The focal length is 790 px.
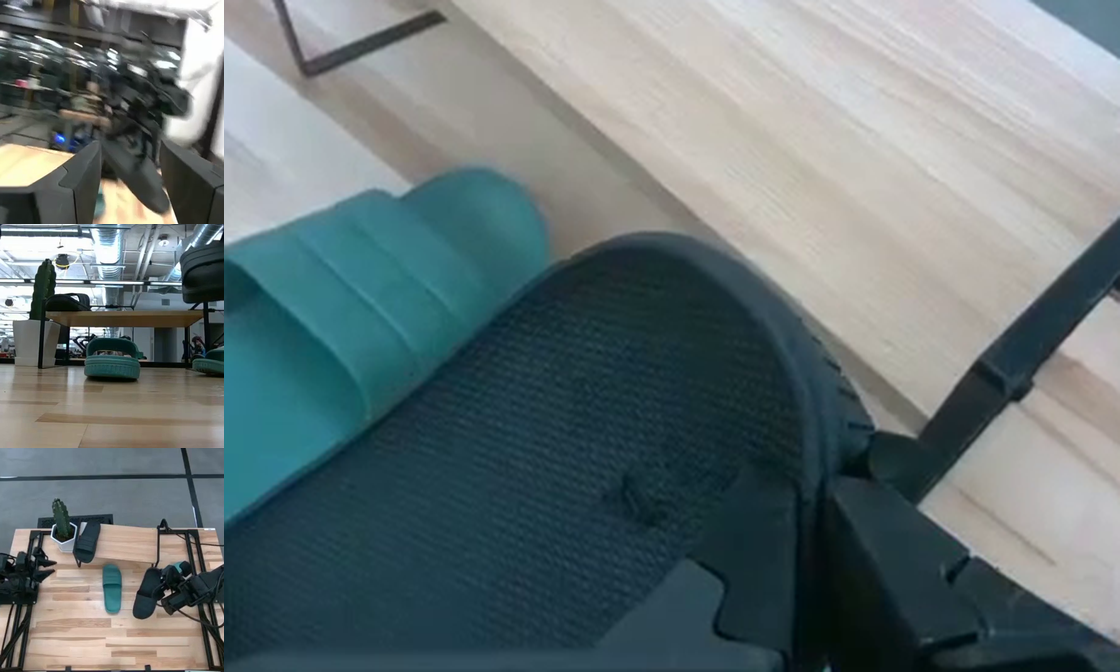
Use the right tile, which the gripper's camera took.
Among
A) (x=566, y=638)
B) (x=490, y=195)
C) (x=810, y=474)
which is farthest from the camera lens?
(x=490, y=195)

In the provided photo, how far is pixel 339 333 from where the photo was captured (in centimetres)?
30.6

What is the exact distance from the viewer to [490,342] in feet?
0.49

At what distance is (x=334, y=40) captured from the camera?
49.4cm

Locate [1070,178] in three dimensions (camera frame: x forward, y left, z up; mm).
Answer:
(268, -140, 56)

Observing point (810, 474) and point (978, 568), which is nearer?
point (978, 568)

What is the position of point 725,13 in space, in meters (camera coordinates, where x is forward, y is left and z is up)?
(0.301, -0.021, 0.123)

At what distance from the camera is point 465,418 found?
147 mm

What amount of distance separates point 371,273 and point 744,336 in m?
0.25

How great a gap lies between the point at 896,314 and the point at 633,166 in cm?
9.6

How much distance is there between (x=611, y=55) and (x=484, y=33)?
4.6 cm

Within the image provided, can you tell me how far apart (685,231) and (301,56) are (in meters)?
0.34

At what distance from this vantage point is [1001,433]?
0.38m

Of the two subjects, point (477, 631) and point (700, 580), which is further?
point (477, 631)

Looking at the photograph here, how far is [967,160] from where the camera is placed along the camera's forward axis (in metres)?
0.27

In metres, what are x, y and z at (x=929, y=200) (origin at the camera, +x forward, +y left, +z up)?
(0.256, -0.085, 0.045)

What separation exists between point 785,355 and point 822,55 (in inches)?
8.32

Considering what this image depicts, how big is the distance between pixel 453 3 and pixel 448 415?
0.658 ft

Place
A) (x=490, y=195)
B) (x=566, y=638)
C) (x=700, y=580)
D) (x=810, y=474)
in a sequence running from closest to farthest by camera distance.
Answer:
(x=700, y=580) → (x=810, y=474) → (x=566, y=638) → (x=490, y=195)

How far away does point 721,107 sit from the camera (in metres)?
0.27

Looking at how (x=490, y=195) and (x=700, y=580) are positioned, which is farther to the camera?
(x=490, y=195)

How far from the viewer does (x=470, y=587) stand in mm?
137

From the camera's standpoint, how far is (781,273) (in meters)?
0.23
